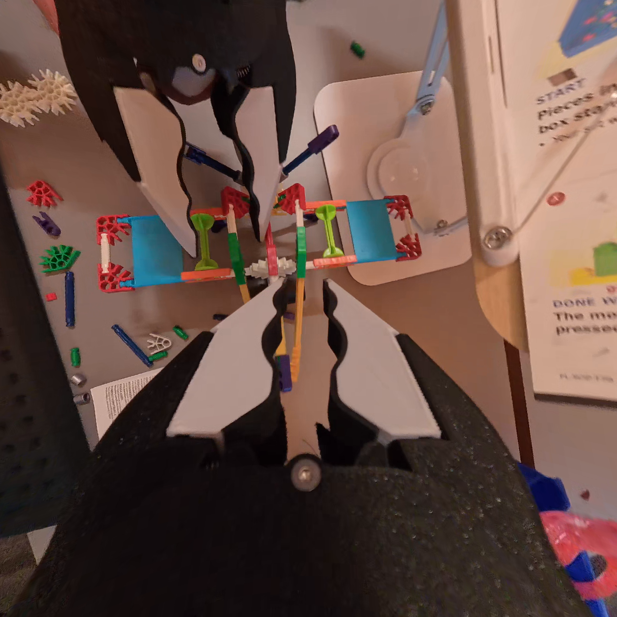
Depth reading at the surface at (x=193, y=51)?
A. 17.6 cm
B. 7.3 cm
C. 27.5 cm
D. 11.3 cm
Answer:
D
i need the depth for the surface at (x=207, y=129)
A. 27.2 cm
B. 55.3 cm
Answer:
A
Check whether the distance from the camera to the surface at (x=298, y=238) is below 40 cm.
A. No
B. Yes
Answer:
B
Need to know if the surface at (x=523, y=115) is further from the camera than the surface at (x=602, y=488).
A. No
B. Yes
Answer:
A
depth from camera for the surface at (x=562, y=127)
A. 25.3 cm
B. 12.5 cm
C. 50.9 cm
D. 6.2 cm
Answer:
B
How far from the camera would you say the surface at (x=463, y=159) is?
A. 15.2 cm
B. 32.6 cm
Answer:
A
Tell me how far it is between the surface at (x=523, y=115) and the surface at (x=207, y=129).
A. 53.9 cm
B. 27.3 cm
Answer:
B
